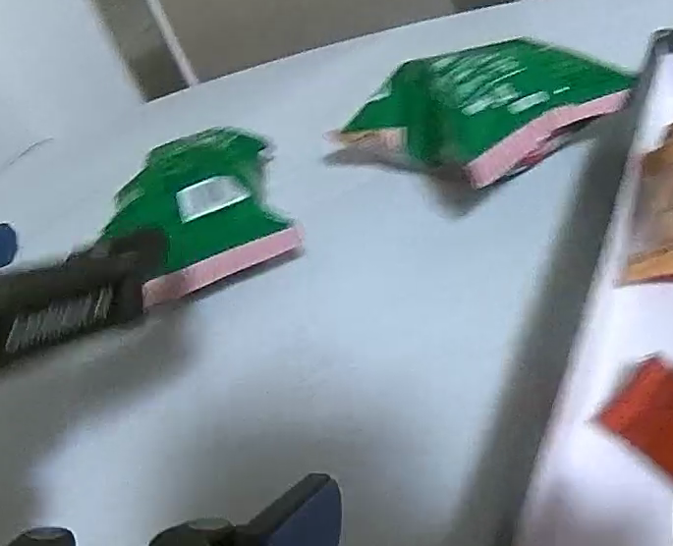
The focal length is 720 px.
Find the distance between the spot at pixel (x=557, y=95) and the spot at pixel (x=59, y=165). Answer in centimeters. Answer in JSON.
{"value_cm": 47.7}

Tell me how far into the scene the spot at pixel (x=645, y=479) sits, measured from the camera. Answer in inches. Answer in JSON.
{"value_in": 8.9}

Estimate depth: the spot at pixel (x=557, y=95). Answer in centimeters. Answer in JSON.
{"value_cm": 32.5}

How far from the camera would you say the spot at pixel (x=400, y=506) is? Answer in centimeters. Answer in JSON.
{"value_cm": 27.1}

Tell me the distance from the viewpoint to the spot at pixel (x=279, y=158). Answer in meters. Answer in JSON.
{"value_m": 0.486}

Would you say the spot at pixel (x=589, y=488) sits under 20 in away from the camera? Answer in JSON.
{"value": true}

